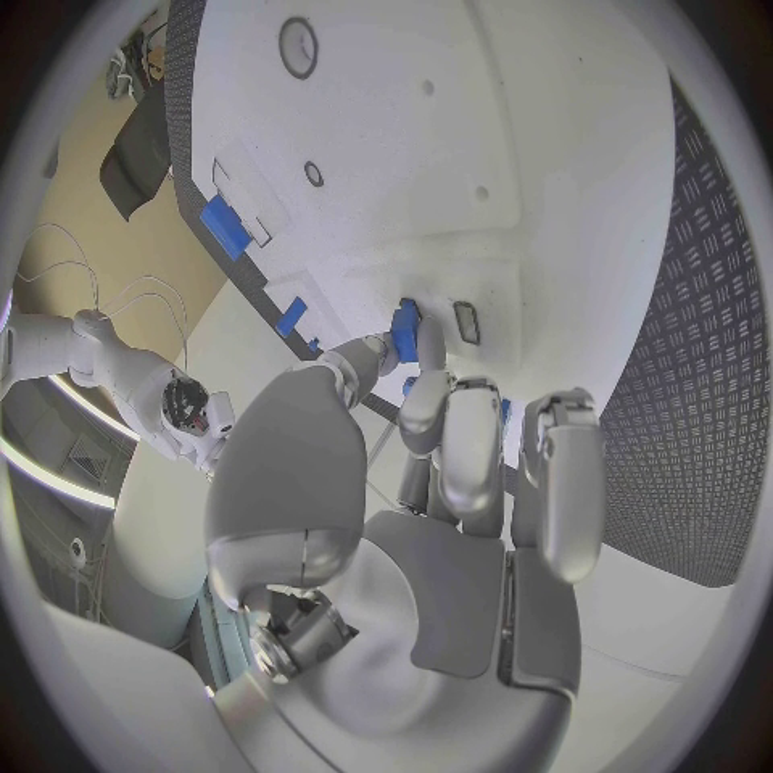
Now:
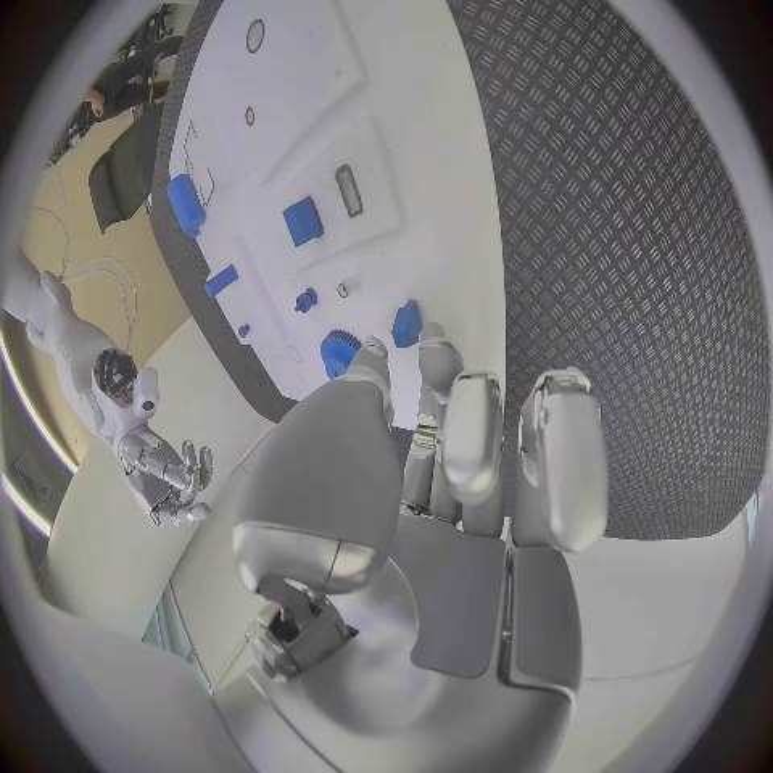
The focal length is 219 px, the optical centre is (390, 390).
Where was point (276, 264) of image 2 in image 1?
[356, 314]
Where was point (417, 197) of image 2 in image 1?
[541, 354]
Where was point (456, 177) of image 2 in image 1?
[585, 361]
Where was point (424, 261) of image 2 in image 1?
[529, 388]
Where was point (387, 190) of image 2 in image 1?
[513, 345]
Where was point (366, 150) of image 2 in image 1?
[499, 302]
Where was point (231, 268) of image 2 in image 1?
[298, 300]
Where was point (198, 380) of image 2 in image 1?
[248, 334]
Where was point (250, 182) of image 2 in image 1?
[317, 233]
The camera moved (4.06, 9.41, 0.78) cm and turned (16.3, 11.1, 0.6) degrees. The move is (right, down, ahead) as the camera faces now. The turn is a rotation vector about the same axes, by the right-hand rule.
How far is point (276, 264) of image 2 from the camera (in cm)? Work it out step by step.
Match in image 1: (356, 314)
Lens distortion: too large to triangulate
Estimated depth ≈ 17.5 cm
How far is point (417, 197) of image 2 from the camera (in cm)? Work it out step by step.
Match in image 1: (541, 354)
Lens distortion: too large to triangulate
Estimated depth ≈ 9.7 cm
